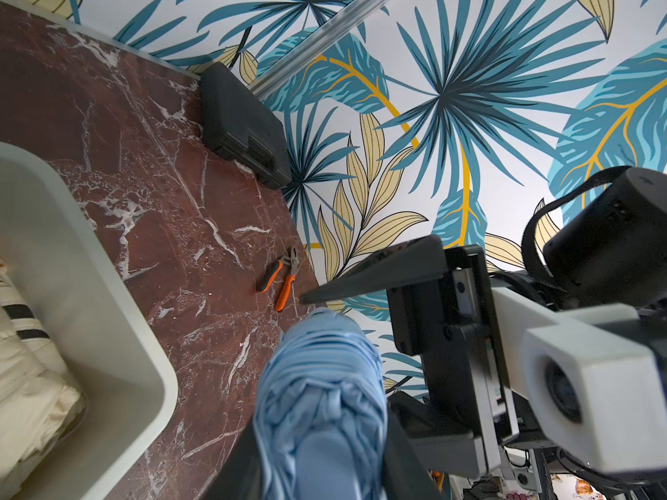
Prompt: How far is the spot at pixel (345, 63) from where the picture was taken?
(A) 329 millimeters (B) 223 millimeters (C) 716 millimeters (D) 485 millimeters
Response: C

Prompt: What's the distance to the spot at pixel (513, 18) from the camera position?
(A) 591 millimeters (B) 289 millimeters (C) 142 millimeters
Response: A

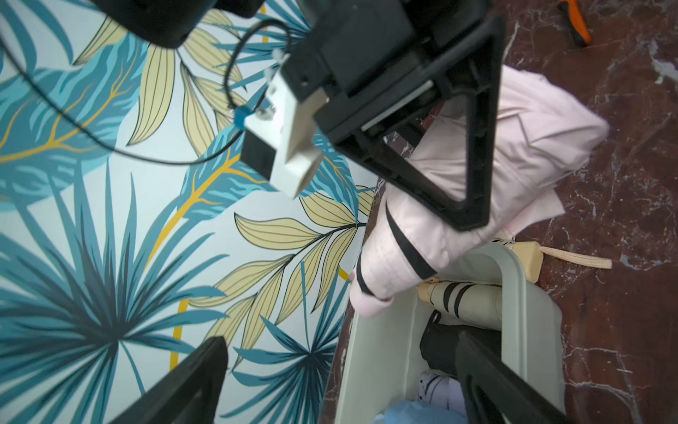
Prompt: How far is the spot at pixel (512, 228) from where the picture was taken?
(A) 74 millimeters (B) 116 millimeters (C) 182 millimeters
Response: B

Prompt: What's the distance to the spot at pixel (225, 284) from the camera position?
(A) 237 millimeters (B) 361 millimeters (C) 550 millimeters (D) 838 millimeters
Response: C

